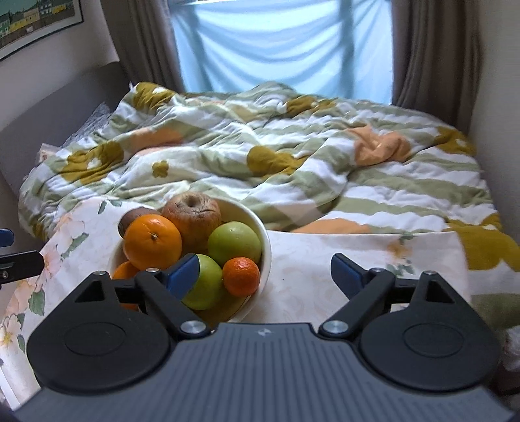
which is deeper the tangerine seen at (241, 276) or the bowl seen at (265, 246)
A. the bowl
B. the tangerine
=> A
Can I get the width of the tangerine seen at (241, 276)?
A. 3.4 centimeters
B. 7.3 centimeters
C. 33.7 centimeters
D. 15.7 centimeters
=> A
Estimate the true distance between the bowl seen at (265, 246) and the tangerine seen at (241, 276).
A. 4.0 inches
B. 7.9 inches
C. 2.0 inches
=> C
